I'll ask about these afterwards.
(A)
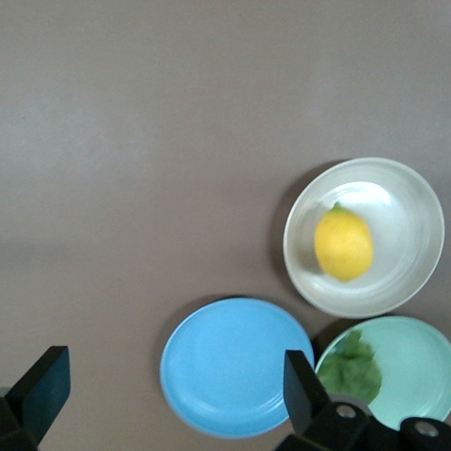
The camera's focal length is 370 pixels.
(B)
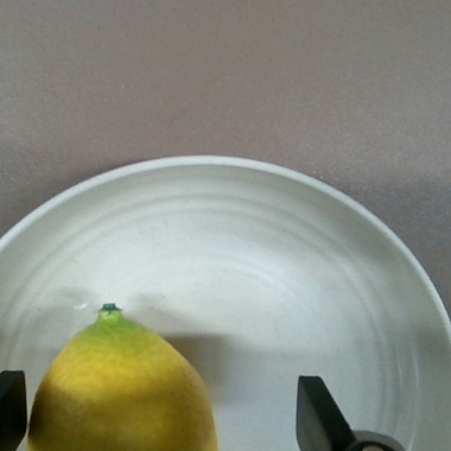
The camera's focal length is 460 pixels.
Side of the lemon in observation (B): left.
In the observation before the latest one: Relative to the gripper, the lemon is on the right.
